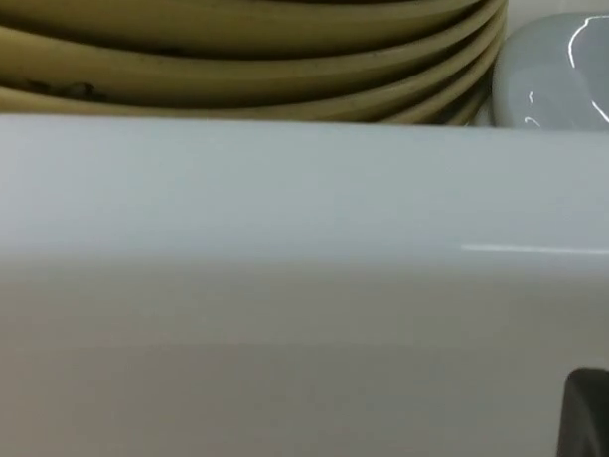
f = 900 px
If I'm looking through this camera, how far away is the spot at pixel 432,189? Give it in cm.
10.2 cm.
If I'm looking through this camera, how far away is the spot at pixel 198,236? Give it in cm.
9.5 cm.
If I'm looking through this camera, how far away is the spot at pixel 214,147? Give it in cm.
10.6 cm.
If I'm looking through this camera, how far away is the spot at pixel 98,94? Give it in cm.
16.7 cm.
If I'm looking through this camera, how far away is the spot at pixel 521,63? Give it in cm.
23.7 cm.
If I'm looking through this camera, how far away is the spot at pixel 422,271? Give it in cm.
9.7 cm.
